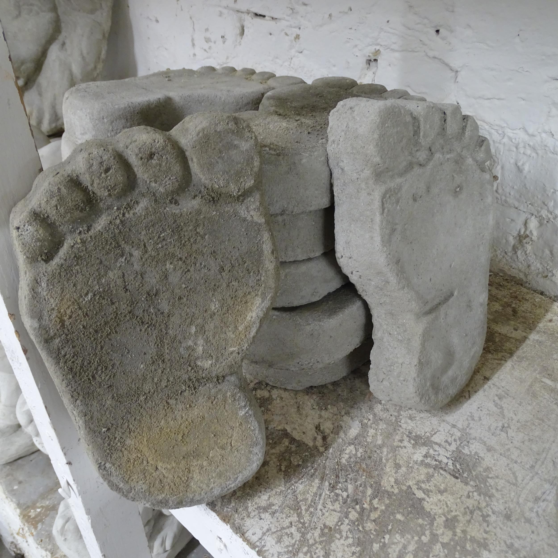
**Question:** What's the range from the camera to the concrete foot-shaped stepping stone located at (153, 303)?
**Answer:** Approx. 599 millimeters.

**Question:** Find the distance between the spot at pixel (128, 314) and the camera.
**Answer:** Approx. 592 millimeters.

**Question:** Range to the spot at pixel (194, 382)?
**Answer:** Approx. 630 millimeters.

**Question:** distance camera the spot at pixel (159, 228)
**Answer:** Approx. 584 millimeters.

**Question:** Estimate the real-world distance between the concrete foot-shaped stepping stone located at (153, 303) and the spot at pixel (128, 314).
**Answer:** Approx. 22 millimeters.

**Question:** What depth would a depth sensor at the camera report for the spot at pixel (322, 217)?
**Answer:** Approx. 715 millimeters.

